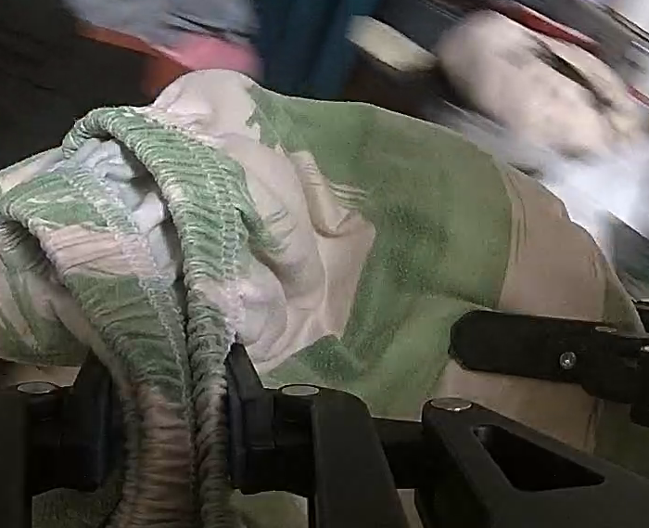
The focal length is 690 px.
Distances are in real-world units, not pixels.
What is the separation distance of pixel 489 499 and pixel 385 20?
2.711 feet

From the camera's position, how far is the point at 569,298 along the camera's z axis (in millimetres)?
183

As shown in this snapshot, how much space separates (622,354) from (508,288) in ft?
0.122

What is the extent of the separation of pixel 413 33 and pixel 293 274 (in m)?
0.731

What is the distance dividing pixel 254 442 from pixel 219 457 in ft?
0.048

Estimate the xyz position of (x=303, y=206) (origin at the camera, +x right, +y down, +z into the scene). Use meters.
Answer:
(-0.005, -0.014, 0.169)

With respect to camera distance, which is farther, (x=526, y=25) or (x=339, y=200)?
(x=526, y=25)

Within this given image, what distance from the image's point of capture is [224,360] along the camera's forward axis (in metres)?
0.122

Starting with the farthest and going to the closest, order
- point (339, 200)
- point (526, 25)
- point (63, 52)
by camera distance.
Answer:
point (526, 25), point (63, 52), point (339, 200)

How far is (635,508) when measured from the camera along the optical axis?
0.072 m

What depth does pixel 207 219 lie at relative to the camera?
133mm

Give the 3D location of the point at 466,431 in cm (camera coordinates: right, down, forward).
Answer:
(2.1, 2.3, 9.4)

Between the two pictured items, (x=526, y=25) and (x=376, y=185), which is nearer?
(x=376, y=185)

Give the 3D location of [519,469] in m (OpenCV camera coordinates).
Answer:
(0.028, 0.028, 0.091)

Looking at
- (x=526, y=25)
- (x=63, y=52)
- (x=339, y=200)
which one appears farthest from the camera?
(x=526, y=25)

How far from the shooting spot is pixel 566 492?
0.249 ft

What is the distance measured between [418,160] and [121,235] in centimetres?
8.8

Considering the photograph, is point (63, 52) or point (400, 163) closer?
point (400, 163)

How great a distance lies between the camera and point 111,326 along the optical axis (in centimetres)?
11.6

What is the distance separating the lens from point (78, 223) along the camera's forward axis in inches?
4.80

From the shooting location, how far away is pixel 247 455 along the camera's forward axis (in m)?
0.103

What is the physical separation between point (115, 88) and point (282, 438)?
1.848 feet

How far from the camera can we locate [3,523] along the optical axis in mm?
64
